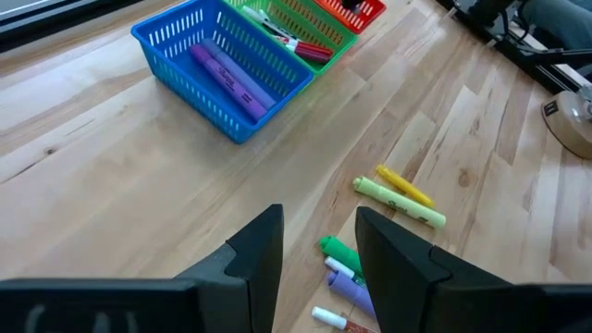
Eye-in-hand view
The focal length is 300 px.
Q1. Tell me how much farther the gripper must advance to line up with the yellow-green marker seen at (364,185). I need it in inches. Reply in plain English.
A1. Moving straight along its axis, the tool tip reaches the level of the yellow-green marker seen at (364,185) after 8.7 inches.

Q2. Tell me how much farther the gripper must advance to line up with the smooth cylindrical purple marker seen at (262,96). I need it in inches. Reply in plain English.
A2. Moving straight along its axis, the tool tip reaches the level of the smooth cylindrical purple marker seen at (262,96) after 10.0 inches.

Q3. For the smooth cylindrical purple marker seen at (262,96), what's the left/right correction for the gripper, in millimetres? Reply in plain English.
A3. For the fingers to line up with the smooth cylindrical purple marker seen at (262,96), the hand should shift 52 millimetres to the left.

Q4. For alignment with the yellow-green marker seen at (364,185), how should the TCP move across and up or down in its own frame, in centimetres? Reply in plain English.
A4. To center the yellow-green marker seen at (364,185) on the tool axis, the gripper moves 6.6 centimetres to the right and 8.0 centimetres down.

